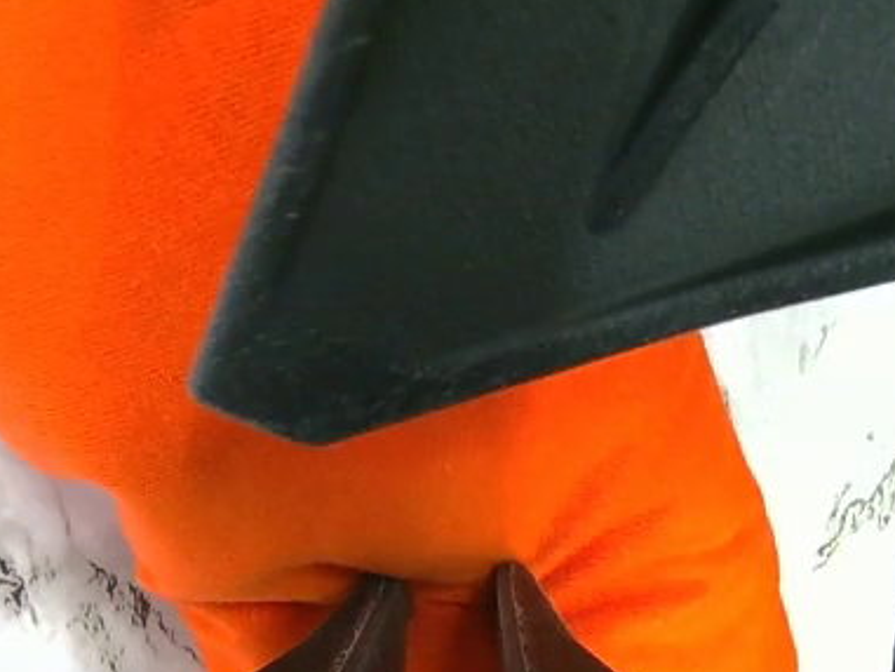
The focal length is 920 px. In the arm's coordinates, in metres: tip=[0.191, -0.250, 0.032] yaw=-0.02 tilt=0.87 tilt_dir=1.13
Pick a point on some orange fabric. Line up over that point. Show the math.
Orange fabric: pixel (27, 95)
Spot straight below the gripper: (446, 587)
Offset right in the image ≈ -0.057 m
Offset up in the image ≈ 0.067 m
Image right, in the arm's axes = (cos(yaw), sin(yaw)) = (cos(-0.02), sin(-0.02)) = (1.000, -0.020)
Image up, in the arm's axes = (-sin(yaw), cos(yaw)) = (0.020, 1.000)
Move = offset right · image right + offset up · image up = -0.057 · (1.000, -0.020) + 0.067 · (0.020, 1.000) = (-0.056, 0.068) m
New position = tip + move = (0.191, -0.250) + (-0.056, 0.068) = (0.135, -0.182) m
Distance to move = √((-0.056)² + 0.068²) = 0.088 m
Lined up already (within 0.02 m)? 0.088 ≥ 0.02, so no
